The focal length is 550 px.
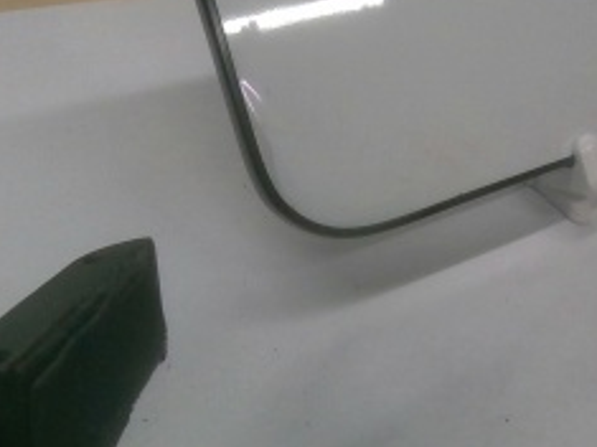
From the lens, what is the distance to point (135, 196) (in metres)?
0.229

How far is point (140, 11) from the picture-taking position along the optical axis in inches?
13.44

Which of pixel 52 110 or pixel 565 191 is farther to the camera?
pixel 52 110

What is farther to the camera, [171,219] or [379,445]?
[171,219]

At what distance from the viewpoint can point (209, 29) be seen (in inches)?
6.39

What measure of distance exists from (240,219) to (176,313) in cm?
4.7

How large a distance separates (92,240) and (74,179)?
0.038m

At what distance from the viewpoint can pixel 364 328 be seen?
182 millimetres

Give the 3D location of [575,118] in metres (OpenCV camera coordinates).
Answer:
(0.105, -0.040, 0.199)

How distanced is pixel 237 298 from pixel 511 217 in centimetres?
11.3

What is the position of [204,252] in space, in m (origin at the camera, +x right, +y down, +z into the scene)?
(-0.034, 0.011, 0.208)

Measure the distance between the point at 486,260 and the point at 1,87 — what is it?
244 mm

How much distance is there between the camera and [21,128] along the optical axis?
10.31 inches

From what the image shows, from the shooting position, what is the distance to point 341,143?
172mm

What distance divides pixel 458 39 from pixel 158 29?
202mm

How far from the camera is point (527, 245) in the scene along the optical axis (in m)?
0.206

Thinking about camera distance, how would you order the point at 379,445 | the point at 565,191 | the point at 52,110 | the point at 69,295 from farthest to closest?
1. the point at 52,110
2. the point at 565,191
3. the point at 379,445
4. the point at 69,295

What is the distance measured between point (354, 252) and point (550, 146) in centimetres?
8.3

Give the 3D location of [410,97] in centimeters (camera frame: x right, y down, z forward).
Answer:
(3.7, -4.1, 17.8)

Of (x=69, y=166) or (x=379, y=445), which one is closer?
(x=379, y=445)

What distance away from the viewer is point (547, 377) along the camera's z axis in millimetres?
167

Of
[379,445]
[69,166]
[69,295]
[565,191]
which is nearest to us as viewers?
[69,295]

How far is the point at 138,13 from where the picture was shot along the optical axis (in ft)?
1.115
